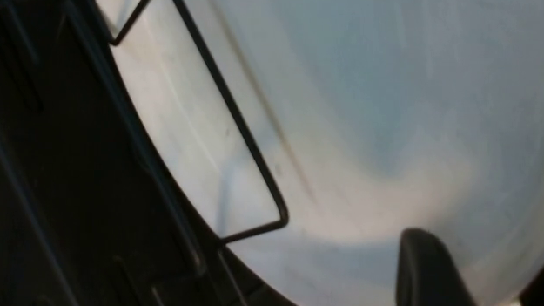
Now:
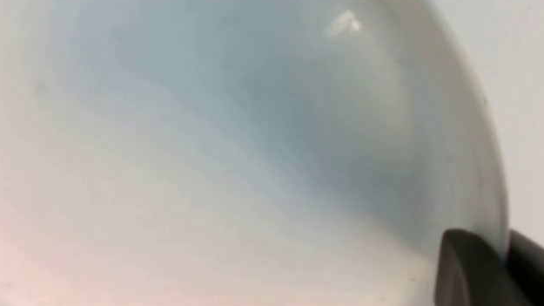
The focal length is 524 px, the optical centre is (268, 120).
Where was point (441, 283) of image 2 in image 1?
on the gripper
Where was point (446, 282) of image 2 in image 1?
on the gripper
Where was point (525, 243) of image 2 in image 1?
on the gripper
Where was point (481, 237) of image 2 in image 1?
on the gripper
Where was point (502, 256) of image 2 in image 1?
on the gripper
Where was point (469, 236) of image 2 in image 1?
on the gripper
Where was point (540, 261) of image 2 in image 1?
on the gripper
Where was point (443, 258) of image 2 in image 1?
on the gripper
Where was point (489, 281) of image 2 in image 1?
on the gripper
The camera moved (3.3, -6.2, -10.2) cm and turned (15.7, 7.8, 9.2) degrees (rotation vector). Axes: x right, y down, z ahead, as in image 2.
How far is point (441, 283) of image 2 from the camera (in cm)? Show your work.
Same point in image 1: it moves with the camera, so can't triangulate
Depth by eye: about 11.4 cm
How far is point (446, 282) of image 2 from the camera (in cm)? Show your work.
Same point in image 1: it moves with the camera, so can't triangulate
Depth by eye: about 11.0 cm
